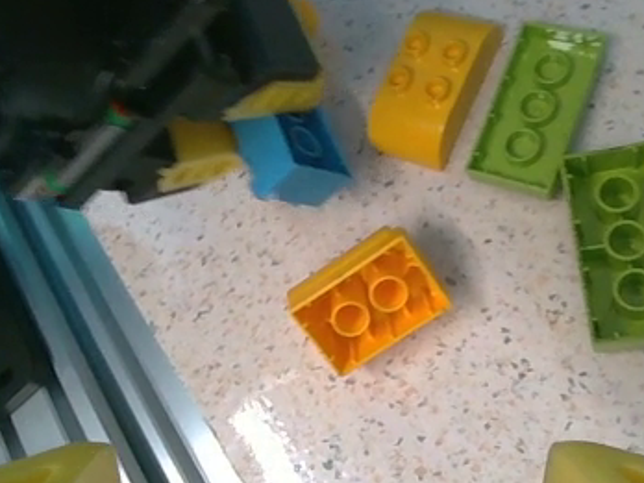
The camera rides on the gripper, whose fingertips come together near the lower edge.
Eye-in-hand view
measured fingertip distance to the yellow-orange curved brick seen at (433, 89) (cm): 20
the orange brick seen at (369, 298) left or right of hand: right
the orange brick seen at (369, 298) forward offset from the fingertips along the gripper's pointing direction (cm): 14
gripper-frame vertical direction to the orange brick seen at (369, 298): down
